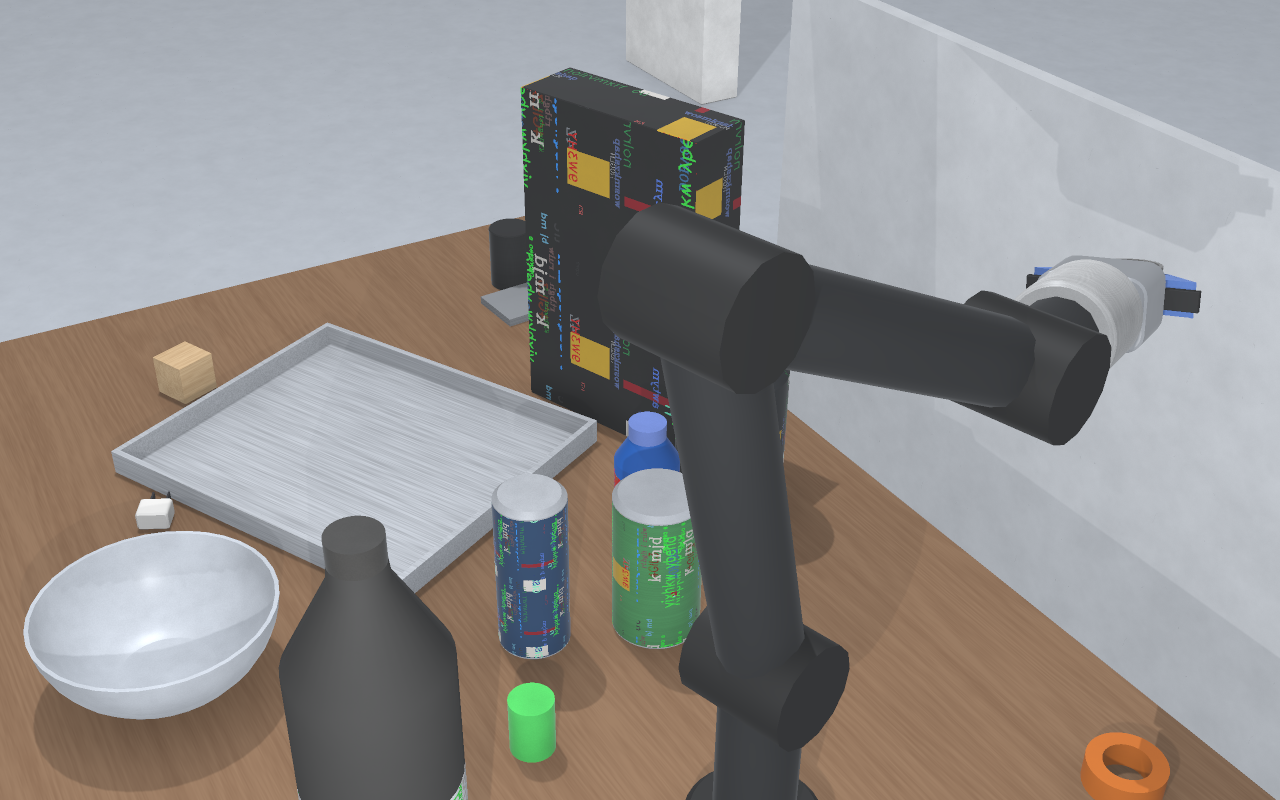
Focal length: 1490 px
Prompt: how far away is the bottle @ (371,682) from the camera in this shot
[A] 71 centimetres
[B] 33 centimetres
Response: A

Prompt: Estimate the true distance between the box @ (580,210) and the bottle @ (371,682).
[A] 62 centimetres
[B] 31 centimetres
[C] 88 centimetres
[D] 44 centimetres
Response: A

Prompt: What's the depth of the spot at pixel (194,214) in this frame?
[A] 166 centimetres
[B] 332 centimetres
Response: B

